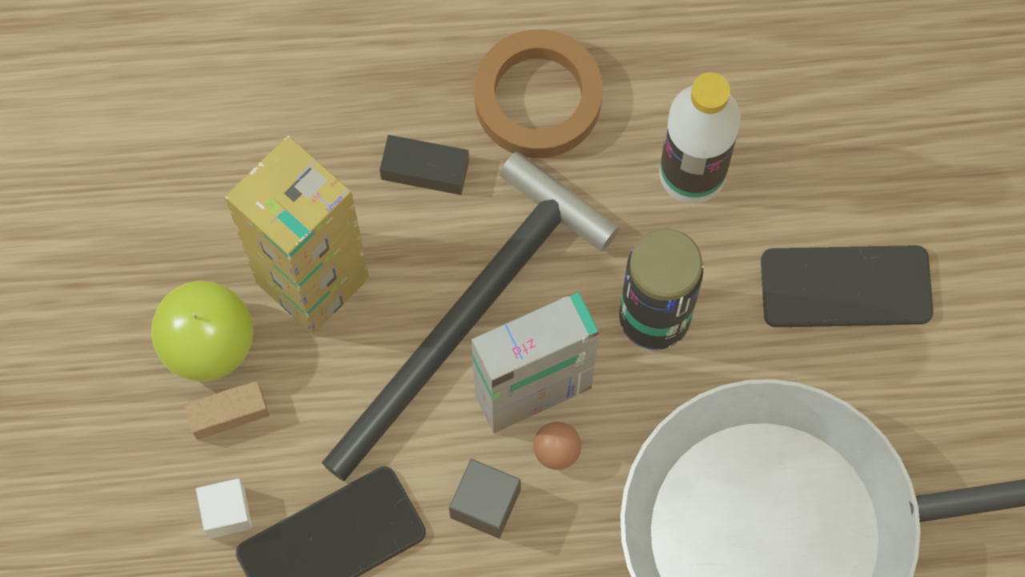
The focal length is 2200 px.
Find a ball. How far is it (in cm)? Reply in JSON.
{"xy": [557, 445], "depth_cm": 178.6}
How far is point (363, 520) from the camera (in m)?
1.799
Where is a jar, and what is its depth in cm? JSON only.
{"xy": [661, 288], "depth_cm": 170.8}
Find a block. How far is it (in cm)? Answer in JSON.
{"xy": [484, 498], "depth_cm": 176.7}
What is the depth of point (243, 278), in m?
1.870
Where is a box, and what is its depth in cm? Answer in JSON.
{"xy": [535, 361], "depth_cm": 167.4}
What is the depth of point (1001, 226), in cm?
188.4
